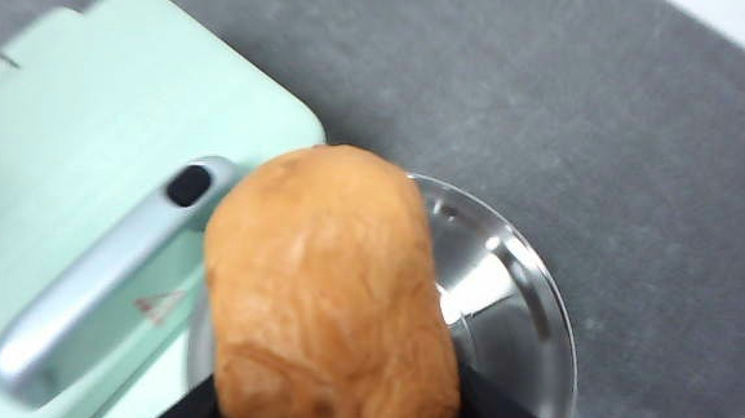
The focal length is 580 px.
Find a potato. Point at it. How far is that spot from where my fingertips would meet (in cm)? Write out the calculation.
Where the fingertips would meet: pixel (346, 385), depth ≈ 12.3 cm
Potato: pixel (332, 363), depth ≈ 9.5 cm
Ahead = object depth − fingertip depth = 9.5 − 12.3 = -2.8 cm
Right of the fingertips ≈ -0.3 cm
Down from the fingertips ≈ -1.0 cm
Total distance = √(ahead² + right² + down²) = √((-2.8)² + (-0.3)² + (-1.0)²) = 3.0 cm
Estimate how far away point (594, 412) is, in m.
0.367
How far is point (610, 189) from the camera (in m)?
0.418
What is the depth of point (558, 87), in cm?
44.3
